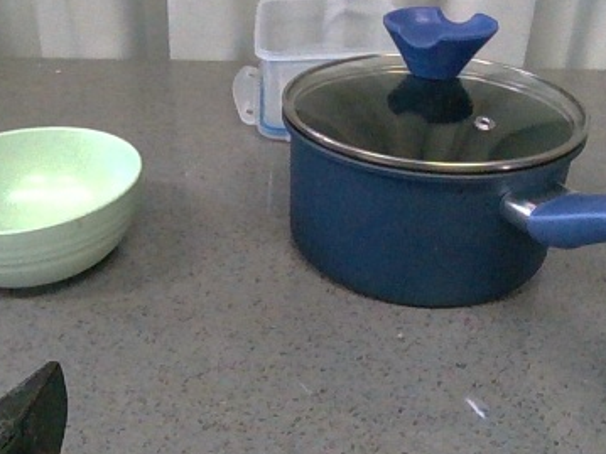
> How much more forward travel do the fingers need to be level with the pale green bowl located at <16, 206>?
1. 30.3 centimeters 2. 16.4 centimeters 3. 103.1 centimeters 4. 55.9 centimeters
1.
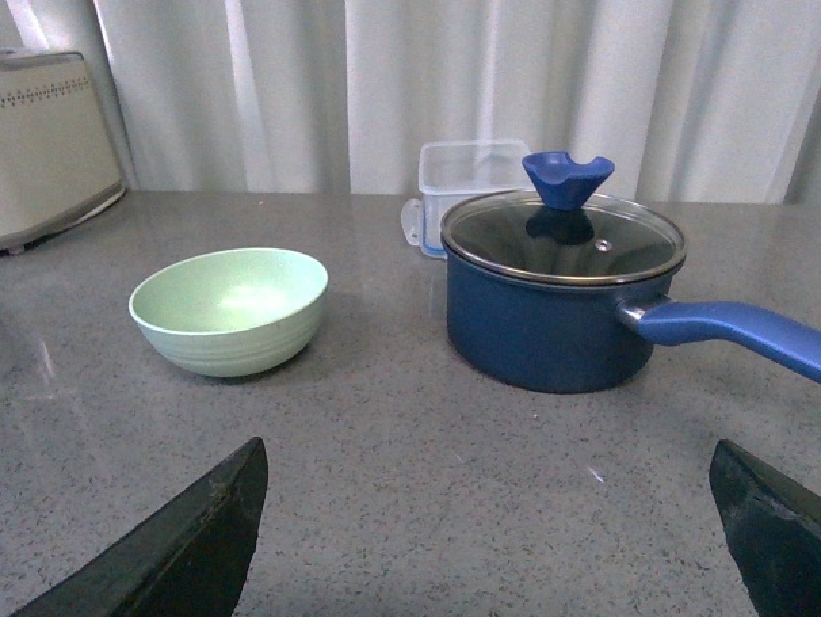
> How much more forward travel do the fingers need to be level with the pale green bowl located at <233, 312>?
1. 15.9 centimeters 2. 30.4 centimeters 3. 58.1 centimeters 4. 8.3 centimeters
2.
